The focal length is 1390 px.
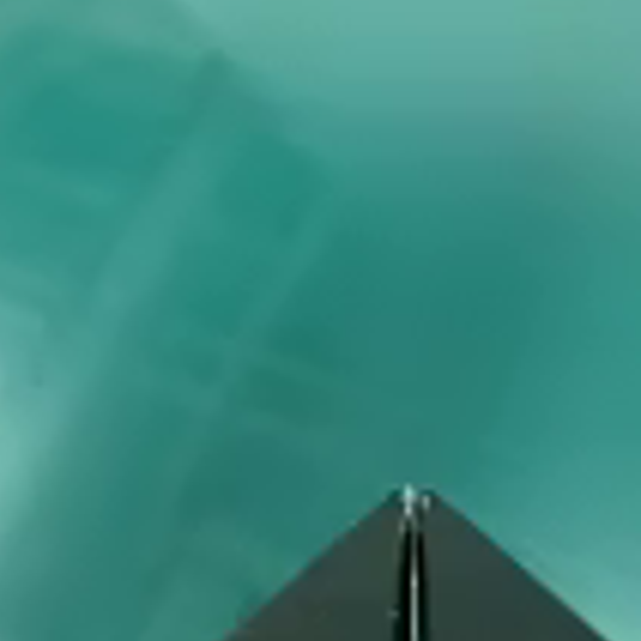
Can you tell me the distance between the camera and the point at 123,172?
73.9 cm

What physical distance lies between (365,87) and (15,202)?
0.699ft

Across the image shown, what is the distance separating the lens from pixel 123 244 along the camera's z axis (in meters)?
0.715

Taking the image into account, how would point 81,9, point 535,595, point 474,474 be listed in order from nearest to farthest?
point 535,595
point 474,474
point 81,9

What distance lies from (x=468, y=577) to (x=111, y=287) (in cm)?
57.9

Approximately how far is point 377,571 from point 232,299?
0.527 metres

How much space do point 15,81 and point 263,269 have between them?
24.1 cm

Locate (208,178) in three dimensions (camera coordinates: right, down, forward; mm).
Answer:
(-57, -73, 710)

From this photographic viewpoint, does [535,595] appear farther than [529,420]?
No

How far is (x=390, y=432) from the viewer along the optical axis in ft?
1.947

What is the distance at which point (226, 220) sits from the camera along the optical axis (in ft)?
2.266

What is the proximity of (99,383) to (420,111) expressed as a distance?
0.671 ft

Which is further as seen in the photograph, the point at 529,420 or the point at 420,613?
the point at 529,420

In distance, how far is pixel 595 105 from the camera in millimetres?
620

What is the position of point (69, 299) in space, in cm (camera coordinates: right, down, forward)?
(-12.9, -1.1, 71.5)

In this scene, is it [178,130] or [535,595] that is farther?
[178,130]

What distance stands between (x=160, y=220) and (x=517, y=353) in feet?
0.721

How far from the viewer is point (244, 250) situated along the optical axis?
675 millimetres

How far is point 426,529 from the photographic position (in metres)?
0.156

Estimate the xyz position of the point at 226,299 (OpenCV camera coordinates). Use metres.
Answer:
(-0.045, -0.010, 0.667)

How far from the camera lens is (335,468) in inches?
23.55

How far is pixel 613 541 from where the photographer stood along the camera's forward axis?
1.731ft

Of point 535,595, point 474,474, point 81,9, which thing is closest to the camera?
point 535,595
